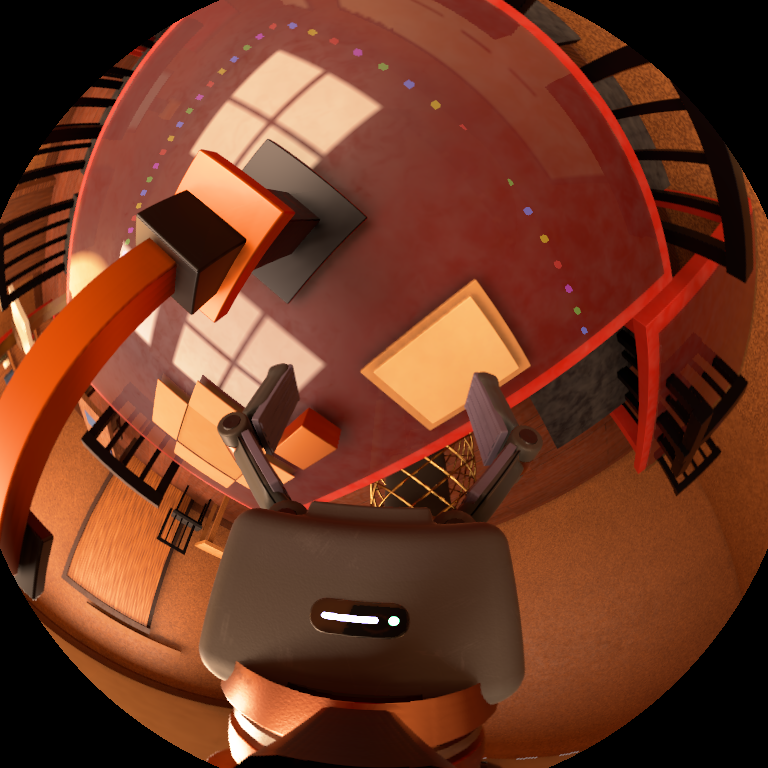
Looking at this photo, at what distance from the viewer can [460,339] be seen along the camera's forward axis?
339 mm

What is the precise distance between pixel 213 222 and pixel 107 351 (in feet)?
0.321

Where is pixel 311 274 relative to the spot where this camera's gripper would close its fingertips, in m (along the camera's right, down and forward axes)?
(-0.093, -0.143, 0.160)

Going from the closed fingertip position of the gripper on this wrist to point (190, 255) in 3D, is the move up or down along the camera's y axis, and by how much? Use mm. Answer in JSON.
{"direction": "up", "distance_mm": 70}

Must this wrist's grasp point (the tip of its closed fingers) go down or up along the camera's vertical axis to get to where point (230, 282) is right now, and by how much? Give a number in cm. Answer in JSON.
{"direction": "up", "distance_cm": 6.9}

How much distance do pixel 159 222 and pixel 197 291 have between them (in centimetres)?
5.3

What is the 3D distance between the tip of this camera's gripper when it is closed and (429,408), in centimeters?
29.4

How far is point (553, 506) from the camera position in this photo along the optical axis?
216.0cm

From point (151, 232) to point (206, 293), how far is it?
57 mm

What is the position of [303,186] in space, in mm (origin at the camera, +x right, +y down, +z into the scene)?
(-97, -237, 226)

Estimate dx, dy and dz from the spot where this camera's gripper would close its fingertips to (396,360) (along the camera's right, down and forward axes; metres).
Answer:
(0.019, -0.035, 0.228)

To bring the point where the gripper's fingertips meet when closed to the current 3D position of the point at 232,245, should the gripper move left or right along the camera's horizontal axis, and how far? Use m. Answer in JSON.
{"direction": "left", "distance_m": 0.089}

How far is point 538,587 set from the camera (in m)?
1.645

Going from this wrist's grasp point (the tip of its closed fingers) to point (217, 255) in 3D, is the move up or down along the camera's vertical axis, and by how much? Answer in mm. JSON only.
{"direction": "up", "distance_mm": 73}

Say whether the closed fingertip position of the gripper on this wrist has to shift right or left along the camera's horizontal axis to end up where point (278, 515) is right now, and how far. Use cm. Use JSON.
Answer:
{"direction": "left", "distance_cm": 2.5}

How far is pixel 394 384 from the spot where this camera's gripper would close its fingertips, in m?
0.254

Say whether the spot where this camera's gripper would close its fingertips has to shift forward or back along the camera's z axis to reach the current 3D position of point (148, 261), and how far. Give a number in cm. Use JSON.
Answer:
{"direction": "back", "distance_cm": 5.4}

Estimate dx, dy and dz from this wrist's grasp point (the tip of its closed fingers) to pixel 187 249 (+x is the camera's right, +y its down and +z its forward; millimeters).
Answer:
(-106, -74, -43)

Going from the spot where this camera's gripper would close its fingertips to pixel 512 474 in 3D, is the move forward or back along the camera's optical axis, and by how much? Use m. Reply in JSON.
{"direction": "back", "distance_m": 0.053}

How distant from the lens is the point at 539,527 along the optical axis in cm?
212.5
